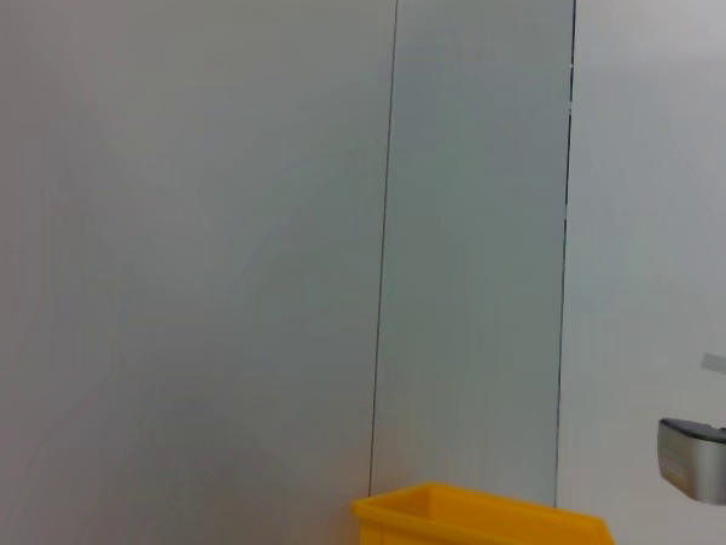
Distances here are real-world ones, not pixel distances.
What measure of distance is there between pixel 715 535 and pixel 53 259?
2.762ft

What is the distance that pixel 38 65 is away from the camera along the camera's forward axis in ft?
1.613

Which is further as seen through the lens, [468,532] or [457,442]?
[457,442]

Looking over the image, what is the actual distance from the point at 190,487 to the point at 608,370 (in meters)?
0.651

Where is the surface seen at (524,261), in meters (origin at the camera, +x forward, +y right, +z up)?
(0.989, 0.216, 0.015)

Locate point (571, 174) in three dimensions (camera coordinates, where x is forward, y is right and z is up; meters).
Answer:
(1.078, 0.303, 0.142)

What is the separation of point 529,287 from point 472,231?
0.156 m

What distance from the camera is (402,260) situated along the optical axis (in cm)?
78.7

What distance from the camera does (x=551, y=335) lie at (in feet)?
3.420

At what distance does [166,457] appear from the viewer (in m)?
0.562

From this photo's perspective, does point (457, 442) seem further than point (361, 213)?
Yes

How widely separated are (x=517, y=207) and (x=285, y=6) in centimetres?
44.1

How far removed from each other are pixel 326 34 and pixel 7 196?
34.6cm

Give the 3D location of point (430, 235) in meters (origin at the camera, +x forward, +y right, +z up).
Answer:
(0.826, 0.076, 0.042)

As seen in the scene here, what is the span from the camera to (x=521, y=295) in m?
0.980

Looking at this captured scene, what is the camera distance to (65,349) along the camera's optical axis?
0.504 m

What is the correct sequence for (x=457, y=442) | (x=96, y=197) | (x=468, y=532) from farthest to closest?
(x=457, y=442) > (x=468, y=532) > (x=96, y=197)

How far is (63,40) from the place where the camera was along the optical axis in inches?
19.87

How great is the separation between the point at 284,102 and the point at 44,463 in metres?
0.356

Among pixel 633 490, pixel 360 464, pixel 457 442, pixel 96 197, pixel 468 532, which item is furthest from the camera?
pixel 633 490

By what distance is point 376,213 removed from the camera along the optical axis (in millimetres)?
754

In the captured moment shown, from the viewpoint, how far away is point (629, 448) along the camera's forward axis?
99.8 centimetres

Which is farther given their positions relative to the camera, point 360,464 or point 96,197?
point 360,464
